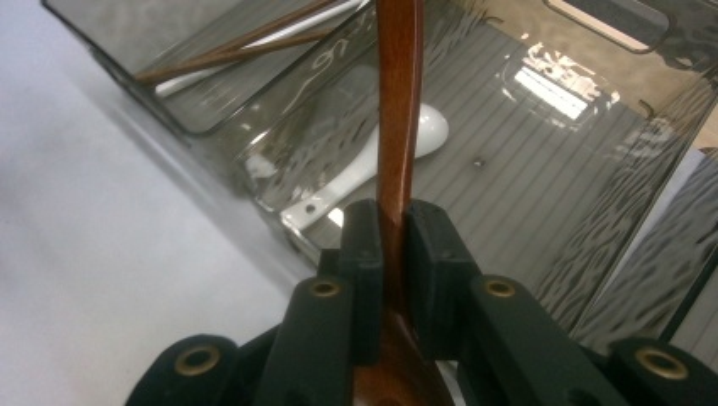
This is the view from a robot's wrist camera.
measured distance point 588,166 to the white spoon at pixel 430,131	11 cm.
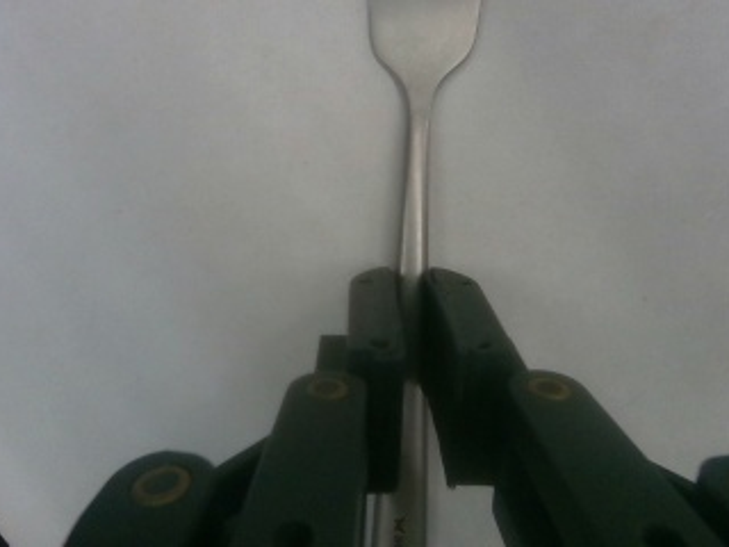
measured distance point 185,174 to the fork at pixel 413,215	5 cm.
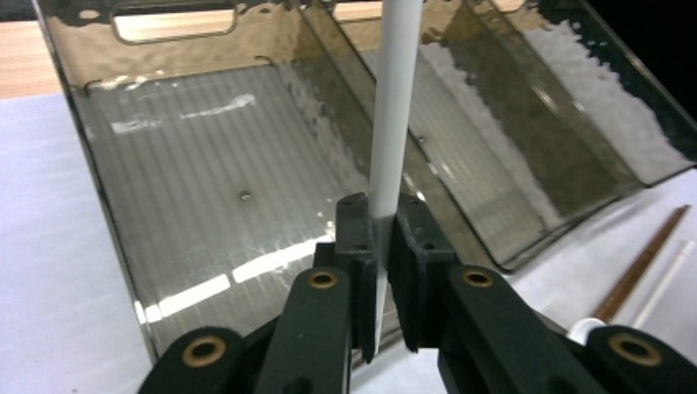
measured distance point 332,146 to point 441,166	11 cm.
